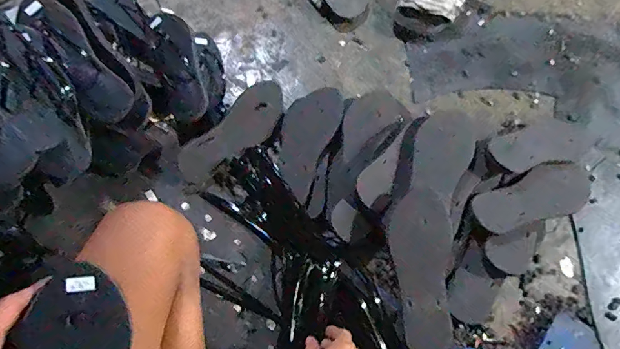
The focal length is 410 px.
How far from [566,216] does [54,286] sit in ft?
2.426

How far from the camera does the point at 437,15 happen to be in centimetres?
83.0

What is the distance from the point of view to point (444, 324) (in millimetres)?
610

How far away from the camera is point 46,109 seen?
541 mm

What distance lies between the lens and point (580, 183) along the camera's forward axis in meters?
0.715

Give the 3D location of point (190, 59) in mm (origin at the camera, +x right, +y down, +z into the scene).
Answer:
(-209, -200, 702)

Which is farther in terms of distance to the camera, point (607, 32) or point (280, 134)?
point (607, 32)

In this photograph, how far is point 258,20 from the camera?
2.773 feet

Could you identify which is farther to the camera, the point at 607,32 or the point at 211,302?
the point at 607,32

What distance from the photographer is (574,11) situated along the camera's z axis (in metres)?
0.912

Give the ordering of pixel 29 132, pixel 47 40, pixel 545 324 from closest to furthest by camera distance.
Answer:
pixel 29 132 < pixel 47 40 < pixel 545 324

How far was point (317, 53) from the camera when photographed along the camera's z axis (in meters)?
0.822

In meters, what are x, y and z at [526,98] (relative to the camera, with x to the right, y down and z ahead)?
(0.409, -0.144, 0.809)

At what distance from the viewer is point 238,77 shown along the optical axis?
0.791 metres

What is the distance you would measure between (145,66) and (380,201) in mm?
470

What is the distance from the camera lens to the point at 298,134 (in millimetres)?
713

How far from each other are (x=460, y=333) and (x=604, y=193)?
371mm

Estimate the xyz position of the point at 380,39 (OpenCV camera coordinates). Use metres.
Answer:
(0.139, -0.268, 0.832)

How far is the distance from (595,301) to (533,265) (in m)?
0.103

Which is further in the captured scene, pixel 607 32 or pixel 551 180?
pixel 607 32

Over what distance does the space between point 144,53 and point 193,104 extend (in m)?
0.124

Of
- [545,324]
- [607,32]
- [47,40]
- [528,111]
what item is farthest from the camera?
[607,32]

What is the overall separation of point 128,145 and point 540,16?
0.863 m
